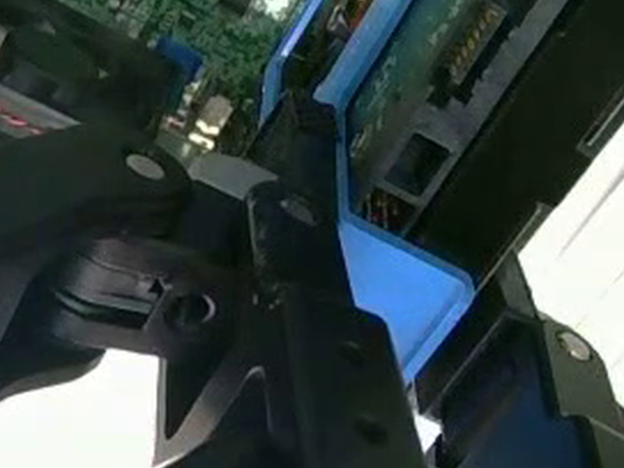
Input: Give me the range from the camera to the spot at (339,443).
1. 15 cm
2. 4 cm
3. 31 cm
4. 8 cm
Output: 4.
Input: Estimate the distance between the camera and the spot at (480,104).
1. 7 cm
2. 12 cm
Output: 2.
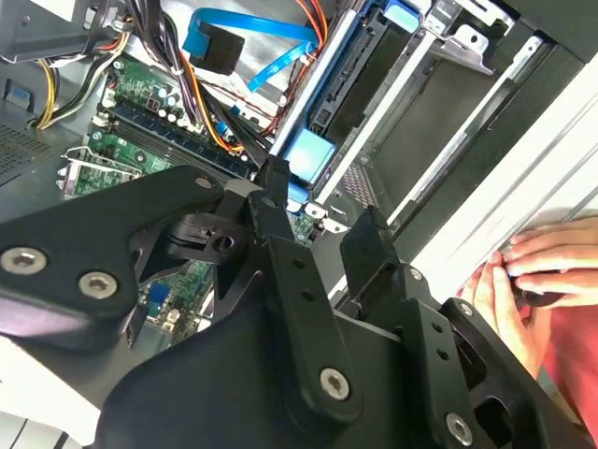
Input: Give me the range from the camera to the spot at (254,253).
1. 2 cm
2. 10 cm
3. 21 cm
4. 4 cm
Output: 2.
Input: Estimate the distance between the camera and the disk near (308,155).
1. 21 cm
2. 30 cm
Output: 1.
